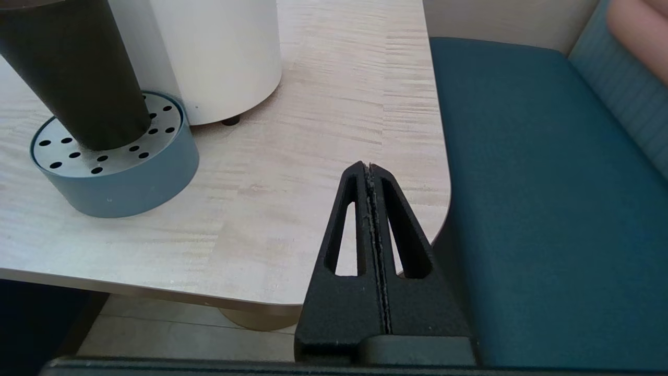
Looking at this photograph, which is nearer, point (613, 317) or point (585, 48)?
point (613, 317)

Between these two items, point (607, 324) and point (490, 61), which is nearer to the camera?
point (607, 324)

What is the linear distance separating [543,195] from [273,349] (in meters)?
0.779

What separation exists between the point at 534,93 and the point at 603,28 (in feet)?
1.148

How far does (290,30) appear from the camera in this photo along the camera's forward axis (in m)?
0.535

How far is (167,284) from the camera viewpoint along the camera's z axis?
0.247 meters

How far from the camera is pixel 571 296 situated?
0.534 m

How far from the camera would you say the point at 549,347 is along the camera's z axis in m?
0.483

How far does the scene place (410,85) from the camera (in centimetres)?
41.2

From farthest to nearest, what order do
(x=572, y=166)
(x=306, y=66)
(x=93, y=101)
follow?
(x=572, y=166) → (x=306, y=66) → (x=93, y=101)

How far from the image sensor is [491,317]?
0.514m

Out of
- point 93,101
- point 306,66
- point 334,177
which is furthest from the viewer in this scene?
point 306,66

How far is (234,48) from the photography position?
1.057 ft

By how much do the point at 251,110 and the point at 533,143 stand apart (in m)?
0.689

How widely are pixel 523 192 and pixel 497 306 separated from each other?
0.268 m

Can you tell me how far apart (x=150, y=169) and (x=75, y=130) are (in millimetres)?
62

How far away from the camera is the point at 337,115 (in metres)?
0.375

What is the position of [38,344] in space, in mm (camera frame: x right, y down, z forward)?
(-734, 377, 828)

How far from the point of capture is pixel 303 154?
1.094 ft

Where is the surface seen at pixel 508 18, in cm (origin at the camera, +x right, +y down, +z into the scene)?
(62.5, -62.9, 121.4)

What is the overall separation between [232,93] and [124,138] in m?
0.114

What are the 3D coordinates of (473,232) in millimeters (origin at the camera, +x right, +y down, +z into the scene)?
(252, 74, 619)

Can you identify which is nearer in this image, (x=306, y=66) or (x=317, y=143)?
(x=317, y=143)
